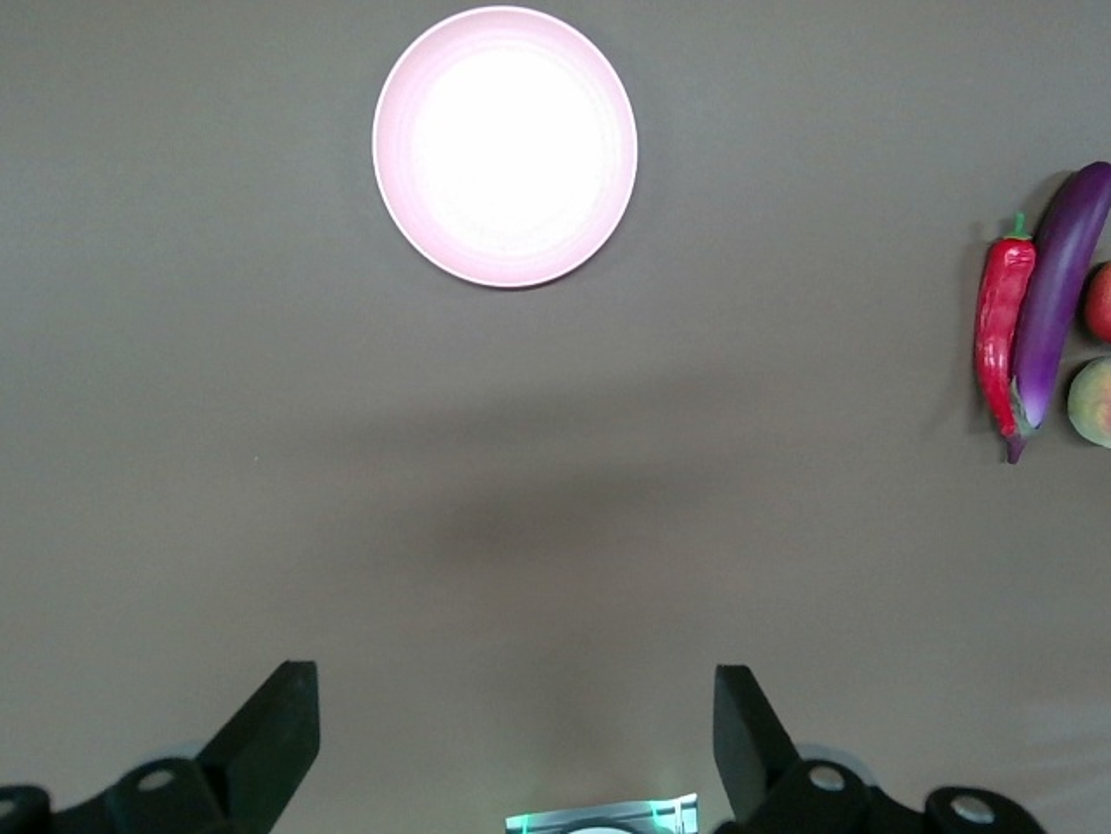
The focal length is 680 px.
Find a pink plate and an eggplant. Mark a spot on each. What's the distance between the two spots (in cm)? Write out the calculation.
Pink plate: pixel (504, 117), depth ≈ 50.9 cm
Eggplant: pixel (1066, 238), depth ≈ 52.6 cm
Difference in the image plane ≈ 45.0 cm
Depth difference = 52.6 − 50.9 = 1.7 cm
Straight-line distance = √(difference in the image plane² + depth difference²) = √(45.0² + 1.7²) = 45.0 cm
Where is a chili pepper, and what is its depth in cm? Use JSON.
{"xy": [1009, 268], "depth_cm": 54.0}
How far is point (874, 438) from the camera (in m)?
0.590
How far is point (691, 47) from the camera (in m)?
0.509
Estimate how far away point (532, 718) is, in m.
0.640
